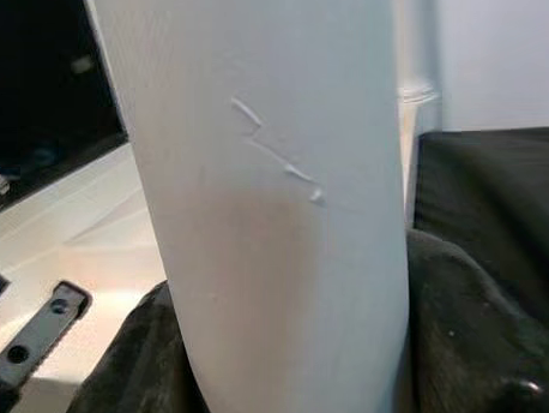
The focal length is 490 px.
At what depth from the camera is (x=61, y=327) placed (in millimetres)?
155

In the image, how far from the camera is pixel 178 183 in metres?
0.059

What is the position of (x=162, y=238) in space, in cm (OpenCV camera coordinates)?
(-1.5, 0.4, 6.3)

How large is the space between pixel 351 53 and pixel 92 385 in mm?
52

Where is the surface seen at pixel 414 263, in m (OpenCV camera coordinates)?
(0.020, 0.008, 0.070)

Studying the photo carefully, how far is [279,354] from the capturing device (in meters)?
0.062

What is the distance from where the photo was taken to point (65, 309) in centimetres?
16.1

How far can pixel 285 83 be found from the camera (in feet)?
0.180

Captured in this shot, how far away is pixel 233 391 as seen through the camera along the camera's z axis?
0.063 m

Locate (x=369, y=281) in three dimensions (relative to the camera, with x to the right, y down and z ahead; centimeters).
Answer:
(1.2, 1.0, 6.3)

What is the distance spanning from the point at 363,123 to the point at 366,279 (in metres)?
0.020

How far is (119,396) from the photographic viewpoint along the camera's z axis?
5.8 cm

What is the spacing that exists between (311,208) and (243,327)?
0.017m

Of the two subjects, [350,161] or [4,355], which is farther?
[4,355]

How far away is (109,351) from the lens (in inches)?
2.54

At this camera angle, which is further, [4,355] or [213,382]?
[4,355]

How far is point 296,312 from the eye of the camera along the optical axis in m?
0.061

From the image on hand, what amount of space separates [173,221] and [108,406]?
0.93 inches
